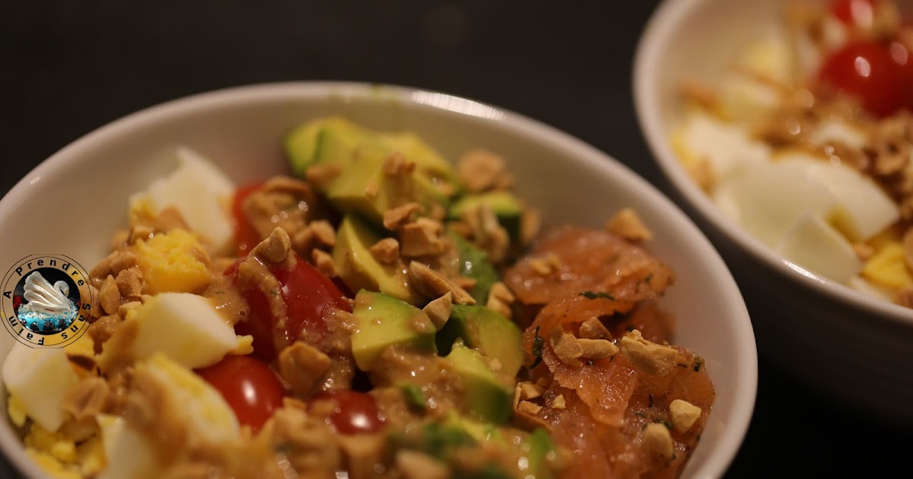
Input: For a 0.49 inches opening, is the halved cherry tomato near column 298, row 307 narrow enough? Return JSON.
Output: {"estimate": false}
